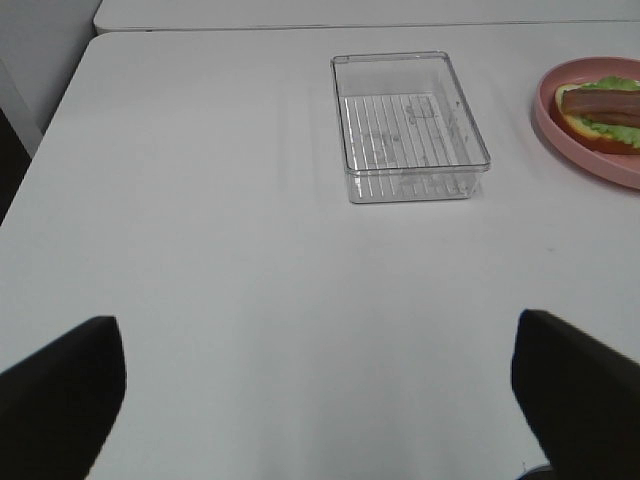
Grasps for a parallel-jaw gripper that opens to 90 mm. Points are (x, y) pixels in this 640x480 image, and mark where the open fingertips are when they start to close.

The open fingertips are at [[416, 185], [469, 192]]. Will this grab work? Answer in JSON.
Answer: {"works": false, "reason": "too_narrow"}

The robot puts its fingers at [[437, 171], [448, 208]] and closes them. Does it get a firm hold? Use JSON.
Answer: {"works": true}

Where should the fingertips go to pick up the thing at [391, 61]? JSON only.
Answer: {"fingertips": [[433, 119], [472, 109]]}

